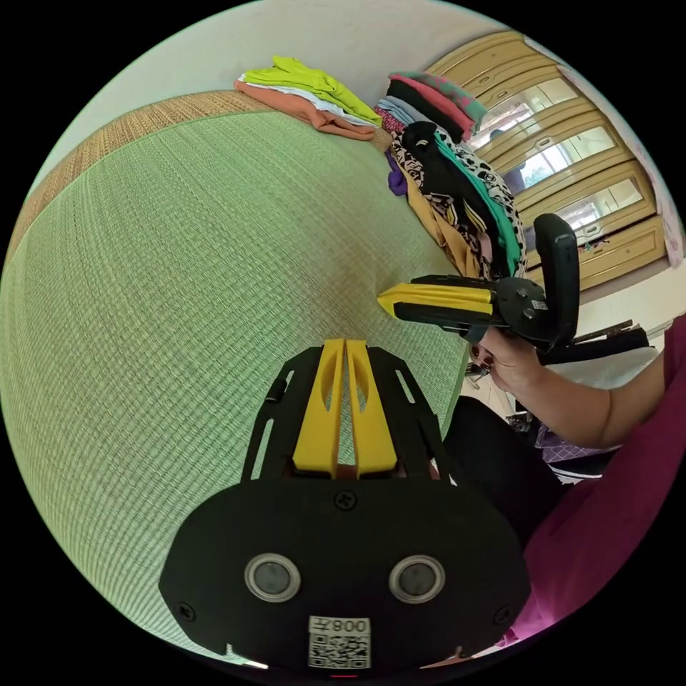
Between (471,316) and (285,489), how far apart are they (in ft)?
0.610

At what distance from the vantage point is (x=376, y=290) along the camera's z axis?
244 mm

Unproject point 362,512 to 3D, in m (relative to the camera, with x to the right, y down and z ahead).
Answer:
(0.005, 0.045, 0.044)

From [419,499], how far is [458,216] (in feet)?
1.780

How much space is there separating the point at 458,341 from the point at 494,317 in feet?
0.579

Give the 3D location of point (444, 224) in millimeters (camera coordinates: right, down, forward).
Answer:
(232, -294, 384)

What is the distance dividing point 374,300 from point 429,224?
0.313 metres

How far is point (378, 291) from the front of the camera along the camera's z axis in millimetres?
245

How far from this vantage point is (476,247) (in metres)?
0.401

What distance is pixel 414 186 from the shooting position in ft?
1.218

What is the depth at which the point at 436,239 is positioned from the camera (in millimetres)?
392

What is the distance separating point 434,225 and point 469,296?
13.30 inches

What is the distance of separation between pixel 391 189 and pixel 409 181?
0.062 m

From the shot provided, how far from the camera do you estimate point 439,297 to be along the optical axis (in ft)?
0.578

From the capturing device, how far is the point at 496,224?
13.64 inches

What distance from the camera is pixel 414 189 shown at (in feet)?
1.217

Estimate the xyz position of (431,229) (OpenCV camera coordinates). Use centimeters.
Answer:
(19.7, -27.6, 38.6)

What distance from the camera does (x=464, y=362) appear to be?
0.310 m
